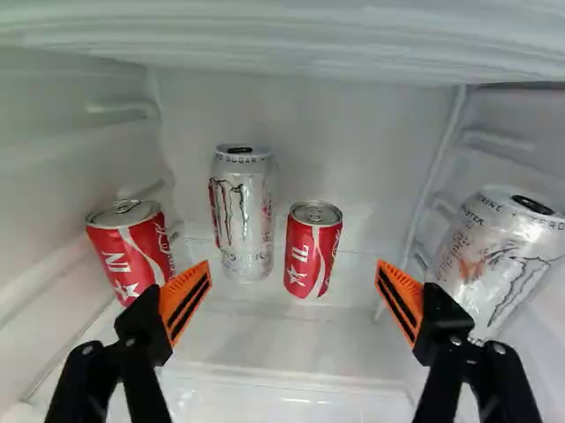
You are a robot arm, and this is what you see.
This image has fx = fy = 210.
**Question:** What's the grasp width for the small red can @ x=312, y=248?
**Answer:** 52 mm

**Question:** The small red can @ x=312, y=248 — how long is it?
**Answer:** 101 mm

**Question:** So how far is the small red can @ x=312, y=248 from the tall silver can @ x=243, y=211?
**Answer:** 77 mm

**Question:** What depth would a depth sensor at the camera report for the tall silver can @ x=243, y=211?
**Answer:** 205 mm

